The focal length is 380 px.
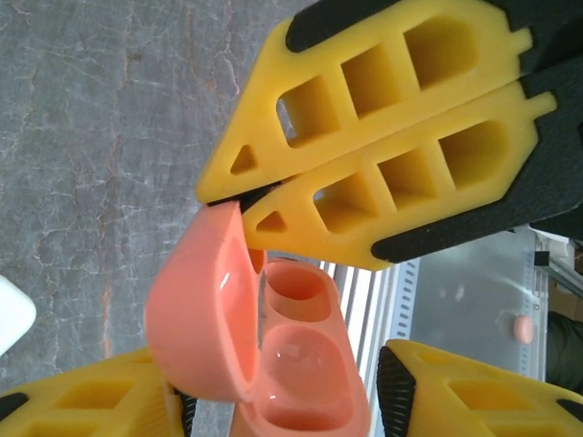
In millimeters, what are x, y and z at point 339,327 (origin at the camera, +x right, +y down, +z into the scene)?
(10, 22, 75)

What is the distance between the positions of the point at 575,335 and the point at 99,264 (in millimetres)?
1069

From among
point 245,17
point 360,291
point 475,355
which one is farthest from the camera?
point 475,355

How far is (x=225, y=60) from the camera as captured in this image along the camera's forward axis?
0.335 meters

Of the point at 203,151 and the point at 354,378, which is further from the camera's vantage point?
the point at 203,151

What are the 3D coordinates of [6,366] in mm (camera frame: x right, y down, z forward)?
(-171, 89, 221)

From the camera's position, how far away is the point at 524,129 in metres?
0.064

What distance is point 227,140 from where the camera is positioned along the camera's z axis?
71 millimetres

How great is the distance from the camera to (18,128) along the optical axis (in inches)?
9.21

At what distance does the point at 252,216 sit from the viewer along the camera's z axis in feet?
0.247

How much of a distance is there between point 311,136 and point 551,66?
42mm

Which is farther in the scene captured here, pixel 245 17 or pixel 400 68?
pixel 245 17

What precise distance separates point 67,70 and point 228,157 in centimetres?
24.9

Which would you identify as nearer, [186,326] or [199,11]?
[186,326]

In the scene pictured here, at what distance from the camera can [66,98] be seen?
0.828 ft

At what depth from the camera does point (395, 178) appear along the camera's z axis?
0.259 ft

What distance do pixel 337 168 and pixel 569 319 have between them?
115.3 centimetres

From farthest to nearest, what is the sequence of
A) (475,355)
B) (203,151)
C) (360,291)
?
(475,355)
(360,291)
(203,151)

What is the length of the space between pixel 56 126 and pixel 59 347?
0.479 ft

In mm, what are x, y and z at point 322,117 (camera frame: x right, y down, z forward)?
(6, -19, 72)

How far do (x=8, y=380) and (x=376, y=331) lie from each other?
0.339m

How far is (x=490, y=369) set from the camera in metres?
0.072

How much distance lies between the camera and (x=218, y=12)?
0.334 meters
